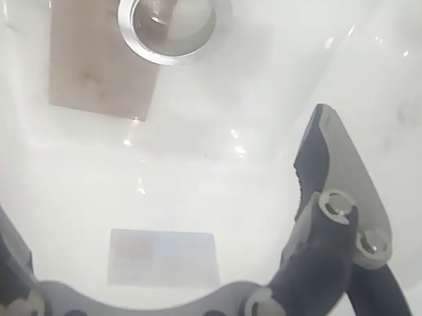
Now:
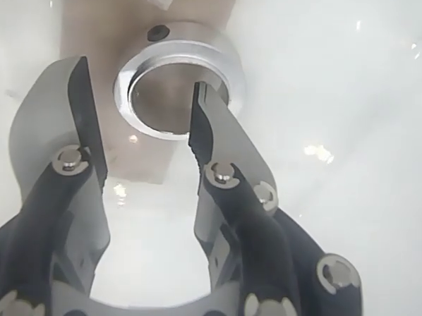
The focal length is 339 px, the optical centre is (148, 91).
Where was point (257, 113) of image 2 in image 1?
[225, 43]
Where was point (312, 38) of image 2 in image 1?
out of view
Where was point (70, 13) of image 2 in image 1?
out of view
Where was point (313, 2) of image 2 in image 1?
out of view
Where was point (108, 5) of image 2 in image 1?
out of view
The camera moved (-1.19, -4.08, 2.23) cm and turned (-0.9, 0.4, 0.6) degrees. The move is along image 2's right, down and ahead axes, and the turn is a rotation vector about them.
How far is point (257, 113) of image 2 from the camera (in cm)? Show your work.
In image 1: (225, 43)
Lens distortion: small
With the camera's turn undone = (225, 43) rotated by (0.9, -0.4, -0.6) degrees = (222, 37)
Disparity in y = 37 - 113 = -76 px
Pixels from centre = 37 - 91 = -54 px
Depth = (focal length * move down - pixels from centre * move ahead) / disparity = (339 * (-4.08) - (-54) * 2.23) / (-76) = (-1383.12 - (-120.42)) / (-76) = -1262.7 / (-76) = 16.6 cm
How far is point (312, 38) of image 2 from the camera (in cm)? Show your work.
In image 1: out of view, so can't triangulate
Depth ~ 13.6 cm
